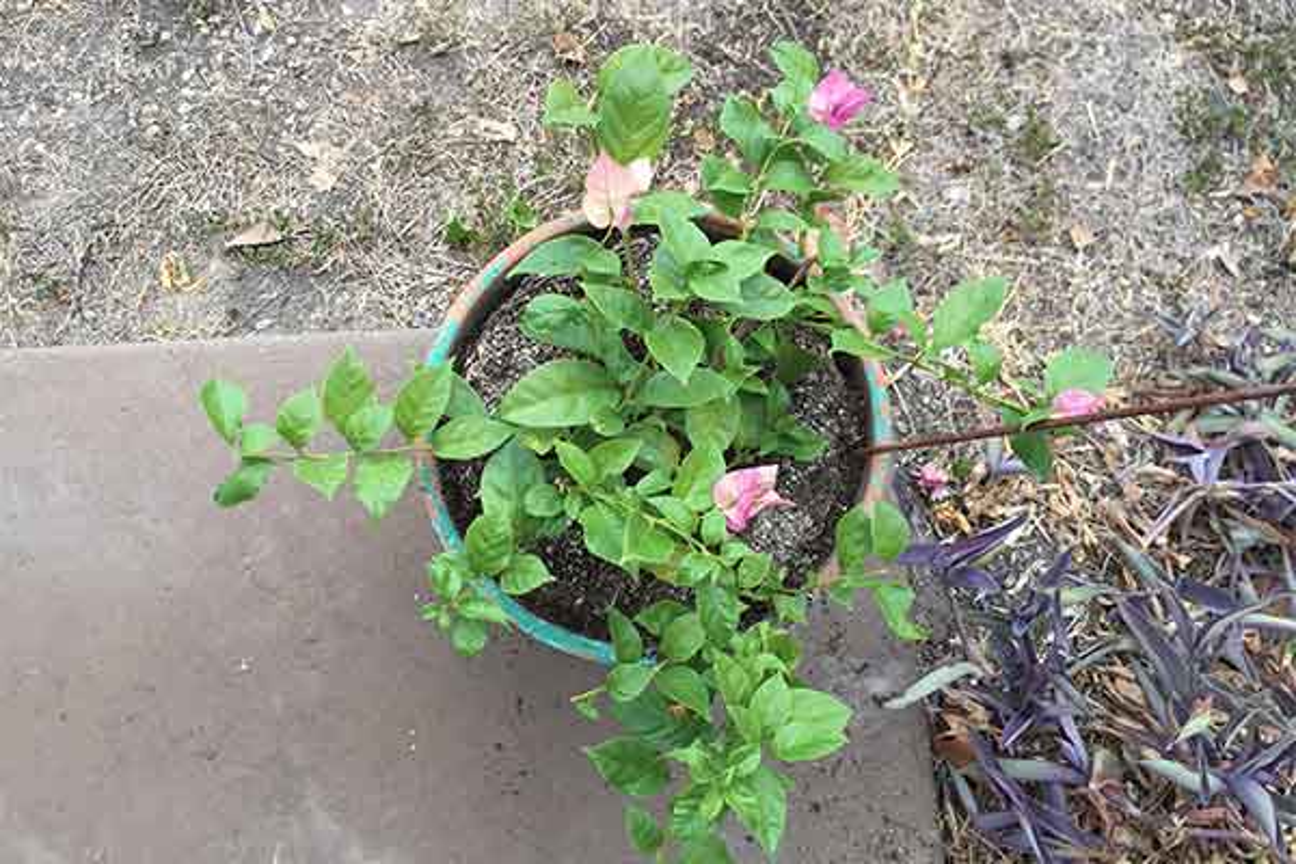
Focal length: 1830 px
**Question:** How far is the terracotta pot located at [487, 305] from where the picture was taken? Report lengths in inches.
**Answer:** About 57.3 inches from the camera.

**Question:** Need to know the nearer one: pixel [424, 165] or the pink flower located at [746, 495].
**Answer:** The pink flower located at [746, 495] sits closer.

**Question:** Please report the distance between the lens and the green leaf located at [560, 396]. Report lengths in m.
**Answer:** Its depth is about 1.304 metres.

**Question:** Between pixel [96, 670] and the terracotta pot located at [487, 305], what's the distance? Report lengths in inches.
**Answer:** About 19.0 inches apart.

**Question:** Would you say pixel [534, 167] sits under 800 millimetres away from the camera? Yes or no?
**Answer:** no

